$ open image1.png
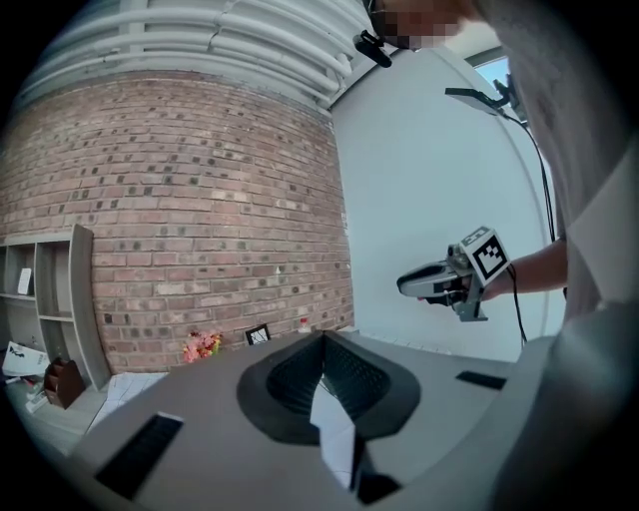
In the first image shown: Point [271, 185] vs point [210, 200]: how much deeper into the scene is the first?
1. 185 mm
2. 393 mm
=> 1.
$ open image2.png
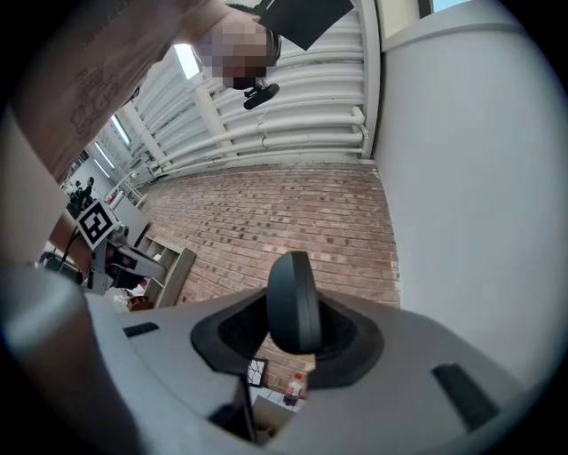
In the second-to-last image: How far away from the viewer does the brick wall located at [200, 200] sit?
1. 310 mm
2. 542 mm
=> 2.
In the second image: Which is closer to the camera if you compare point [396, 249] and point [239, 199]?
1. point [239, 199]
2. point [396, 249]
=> 2.
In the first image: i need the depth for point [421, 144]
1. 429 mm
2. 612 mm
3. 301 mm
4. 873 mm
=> 2.
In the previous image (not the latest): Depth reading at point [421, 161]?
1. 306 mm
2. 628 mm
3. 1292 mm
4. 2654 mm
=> 2.
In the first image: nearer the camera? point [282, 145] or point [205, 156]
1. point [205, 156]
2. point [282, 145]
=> 1.
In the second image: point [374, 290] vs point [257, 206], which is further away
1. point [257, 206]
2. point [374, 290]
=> 1.
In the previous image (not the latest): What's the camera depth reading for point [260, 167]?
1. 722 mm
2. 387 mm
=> 1.
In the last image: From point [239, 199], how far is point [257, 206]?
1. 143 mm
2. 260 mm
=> 2.
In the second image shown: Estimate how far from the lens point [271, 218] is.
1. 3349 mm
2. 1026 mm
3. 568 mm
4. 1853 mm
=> 2.
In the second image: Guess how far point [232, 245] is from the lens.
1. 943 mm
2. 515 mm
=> 1.
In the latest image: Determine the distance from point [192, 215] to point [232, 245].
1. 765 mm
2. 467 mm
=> 1.
